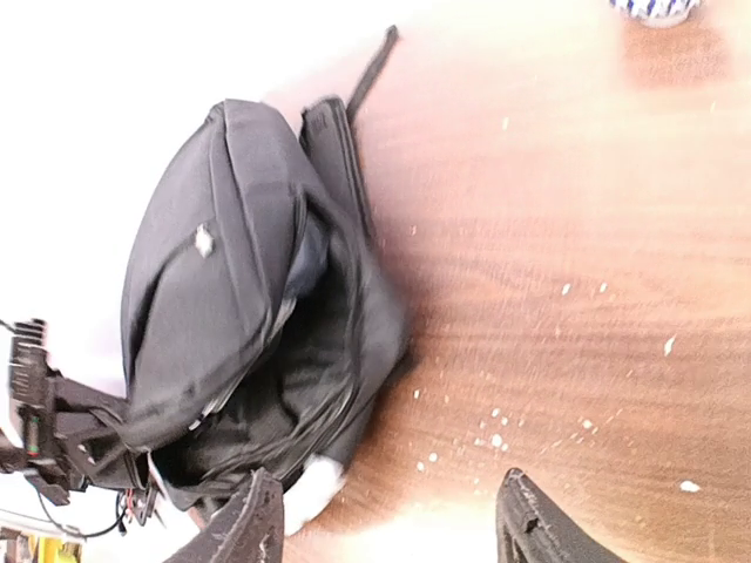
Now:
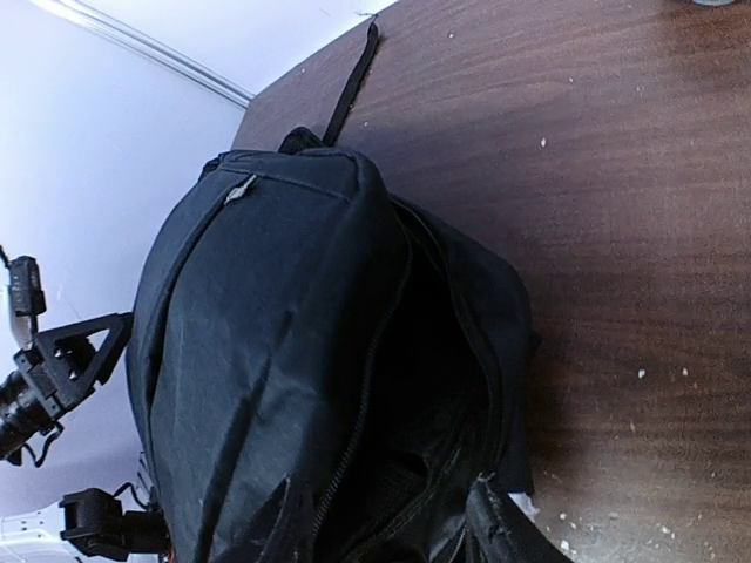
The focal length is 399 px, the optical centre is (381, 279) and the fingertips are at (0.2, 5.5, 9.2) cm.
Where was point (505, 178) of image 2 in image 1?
[470, 148]
